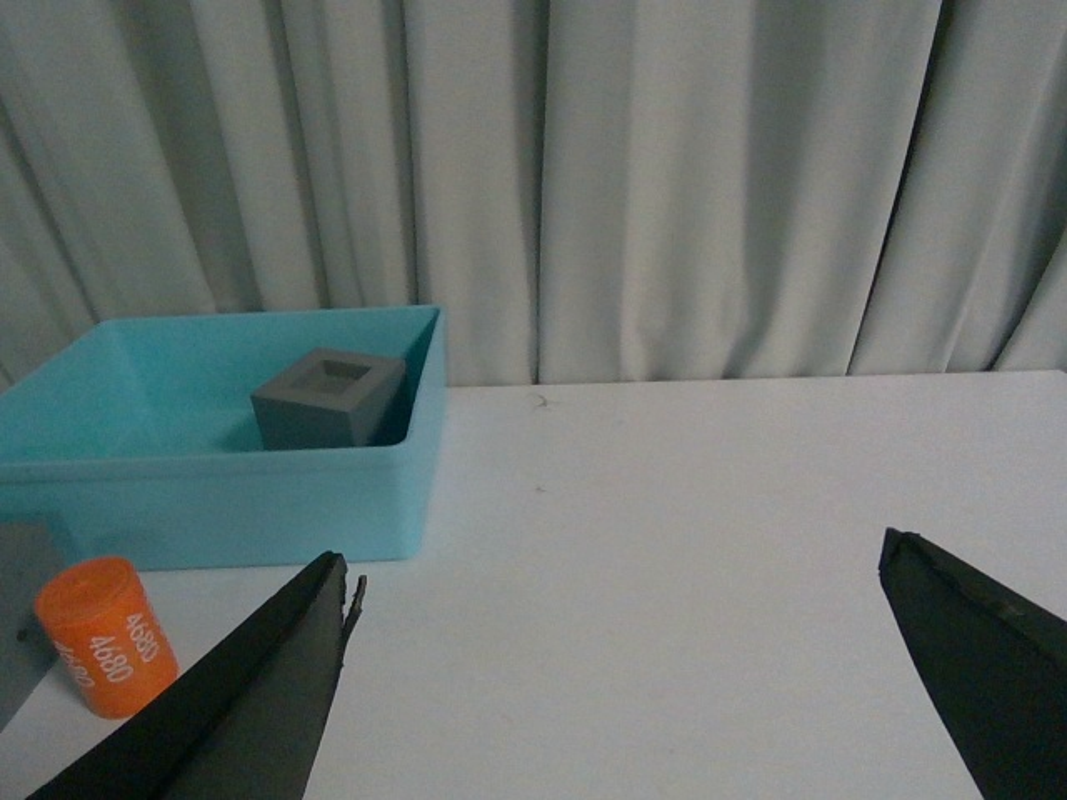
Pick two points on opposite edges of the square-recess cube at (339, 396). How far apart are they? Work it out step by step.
True size ≈ 11.8 cm
Edge pixels: (252, 402), (405, 393)
Size in pixels = sqrt((405 - 252)^2 + (402 - 393)^2) = 153 px
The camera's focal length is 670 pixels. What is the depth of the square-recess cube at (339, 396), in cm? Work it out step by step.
Distance = focal length * true size / size in pixels = 670 * 11.8 / 153 = 51.7 cm
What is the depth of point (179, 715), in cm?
6.7
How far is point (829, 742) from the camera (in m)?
0.349
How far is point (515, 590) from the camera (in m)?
0.447
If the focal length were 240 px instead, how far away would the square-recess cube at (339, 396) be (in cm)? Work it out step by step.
Distance = focal length * true size / size in pixels = 240 * 11.8 / 153 = 18.5 cm
